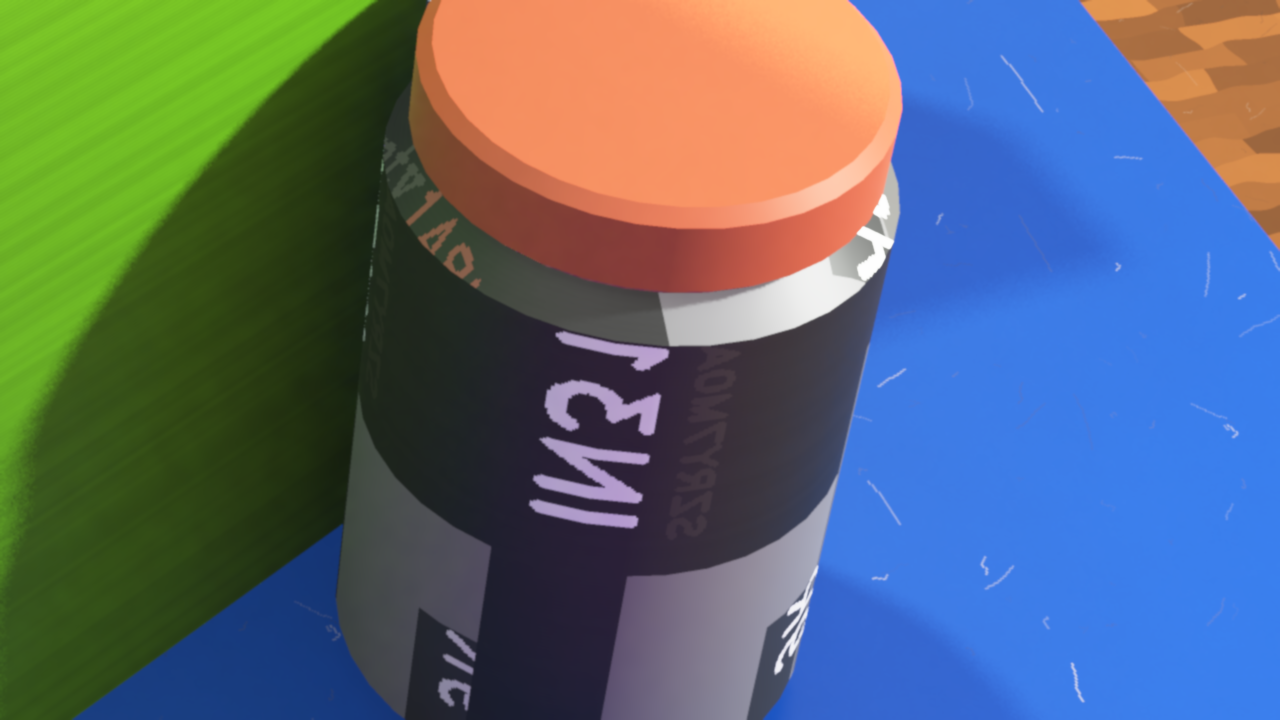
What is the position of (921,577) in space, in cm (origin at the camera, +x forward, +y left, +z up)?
(59.8, -4.6, -3.5)

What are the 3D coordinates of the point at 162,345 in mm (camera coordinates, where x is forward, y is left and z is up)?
(517, 67, 2)

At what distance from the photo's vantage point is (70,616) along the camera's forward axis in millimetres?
536

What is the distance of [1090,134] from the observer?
2.264ft

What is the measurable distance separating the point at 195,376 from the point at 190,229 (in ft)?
0.098

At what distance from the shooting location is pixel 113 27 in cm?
46.7

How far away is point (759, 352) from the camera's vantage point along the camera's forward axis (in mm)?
495

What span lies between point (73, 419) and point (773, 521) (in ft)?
0.325

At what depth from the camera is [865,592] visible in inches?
23.36

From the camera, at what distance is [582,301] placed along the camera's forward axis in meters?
0.489

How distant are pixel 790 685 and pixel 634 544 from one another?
71 mm

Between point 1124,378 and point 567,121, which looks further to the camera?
point 1124,378

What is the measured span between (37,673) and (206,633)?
38 mm

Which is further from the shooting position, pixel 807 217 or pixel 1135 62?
pixel 1135 62

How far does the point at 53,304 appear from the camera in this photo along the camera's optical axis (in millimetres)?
489

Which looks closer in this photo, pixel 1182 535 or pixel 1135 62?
pixel 1182 535

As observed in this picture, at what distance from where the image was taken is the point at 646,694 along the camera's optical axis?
53.7cm
